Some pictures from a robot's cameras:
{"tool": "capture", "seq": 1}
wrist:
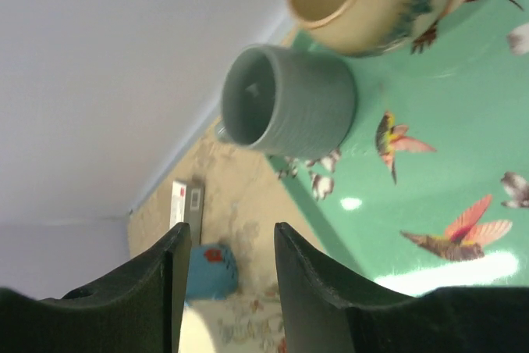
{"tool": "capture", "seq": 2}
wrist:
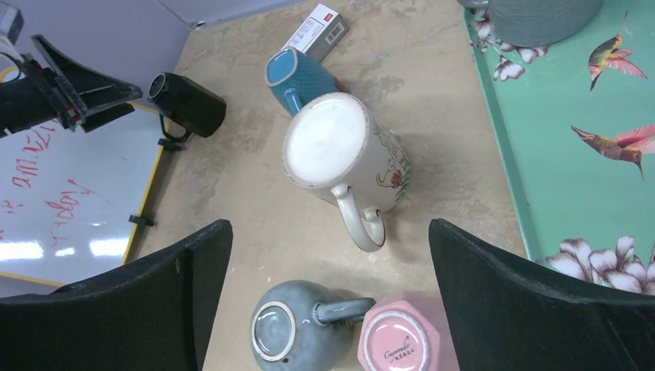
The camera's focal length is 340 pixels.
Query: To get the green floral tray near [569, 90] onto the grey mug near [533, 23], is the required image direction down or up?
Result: up
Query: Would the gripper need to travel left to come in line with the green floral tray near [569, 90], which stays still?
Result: Nope
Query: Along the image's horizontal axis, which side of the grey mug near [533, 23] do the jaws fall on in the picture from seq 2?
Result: left
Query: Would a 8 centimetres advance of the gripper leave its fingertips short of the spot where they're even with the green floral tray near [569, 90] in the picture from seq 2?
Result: Yep
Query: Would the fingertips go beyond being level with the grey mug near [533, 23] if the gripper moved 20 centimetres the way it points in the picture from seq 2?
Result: Nope
